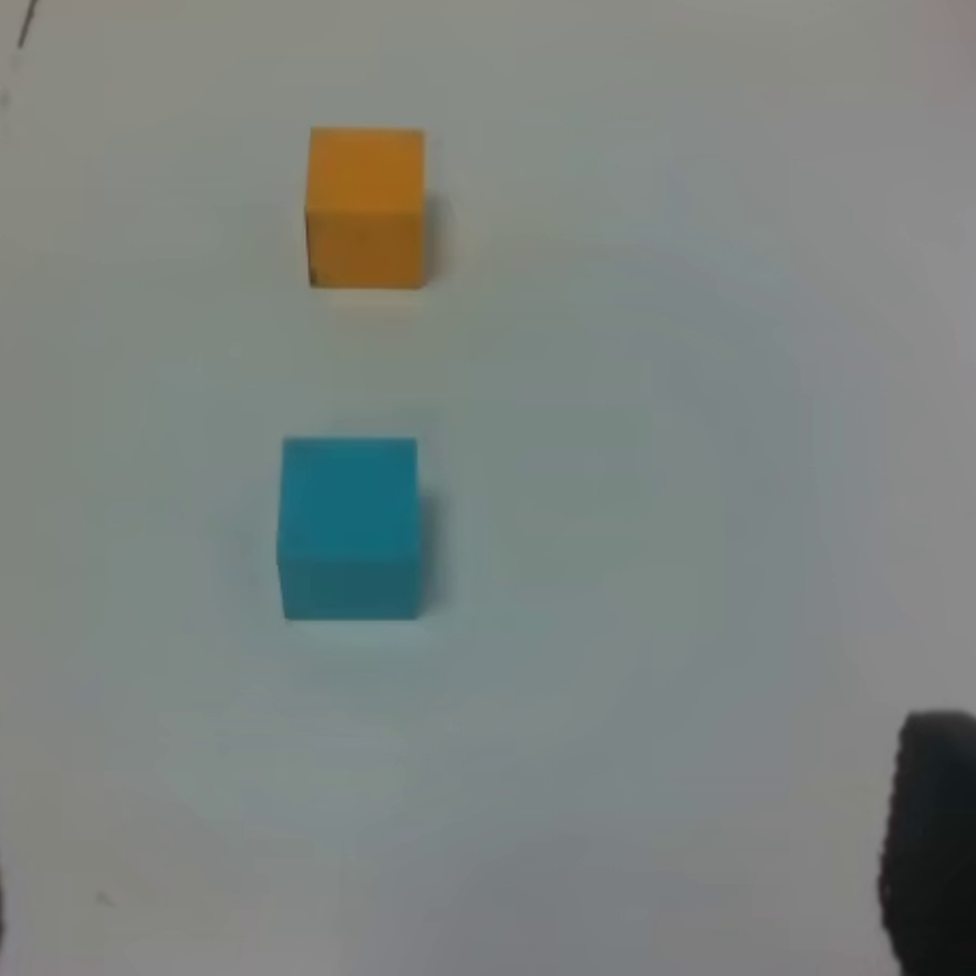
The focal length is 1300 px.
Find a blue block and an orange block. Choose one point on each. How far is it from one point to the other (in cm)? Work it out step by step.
Blue block: pixel (347, 493), depth ≈ 38.1 cm
Orange block: pixel (367, 174), depth ≈ 46.2 cm
Difference across the image ≈ 11.1 cm
Depth difference = 46.2 - 38.1 = 8.1 cm
Distance = √(difference across the image² + depth difference²) = √(11.1² + 8.1²) = 13.7 cm
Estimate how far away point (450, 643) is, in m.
0.40
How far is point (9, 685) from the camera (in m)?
0.39
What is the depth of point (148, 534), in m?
0.42
